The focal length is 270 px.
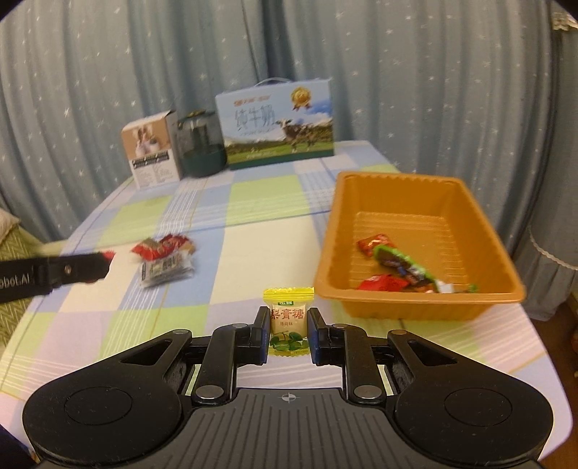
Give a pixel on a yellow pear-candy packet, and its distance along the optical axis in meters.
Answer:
(288,320), 0.133 meters

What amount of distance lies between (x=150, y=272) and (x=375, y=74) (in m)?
0.832

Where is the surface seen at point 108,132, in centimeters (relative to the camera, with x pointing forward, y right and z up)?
(74.3, -64.7, 42.1)

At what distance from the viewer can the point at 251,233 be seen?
0.433 meters

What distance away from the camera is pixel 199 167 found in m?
0.639

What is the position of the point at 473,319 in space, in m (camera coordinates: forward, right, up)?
(0.243, 0.206, -0.077)

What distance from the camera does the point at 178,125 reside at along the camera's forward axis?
22.77 inches

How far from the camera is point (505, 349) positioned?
0.207 m

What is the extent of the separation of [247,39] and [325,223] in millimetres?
591

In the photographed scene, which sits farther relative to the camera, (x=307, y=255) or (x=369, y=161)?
(x=369, y=161)

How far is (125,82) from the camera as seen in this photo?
643 mm

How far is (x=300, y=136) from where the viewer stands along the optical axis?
62.8 centimetres

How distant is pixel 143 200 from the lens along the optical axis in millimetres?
602

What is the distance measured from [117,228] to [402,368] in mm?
604

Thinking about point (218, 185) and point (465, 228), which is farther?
point (218, 185)

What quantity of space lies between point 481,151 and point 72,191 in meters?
1.734

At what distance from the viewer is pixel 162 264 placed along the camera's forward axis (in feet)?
1.182

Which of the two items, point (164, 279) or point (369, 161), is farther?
point (369, 161)
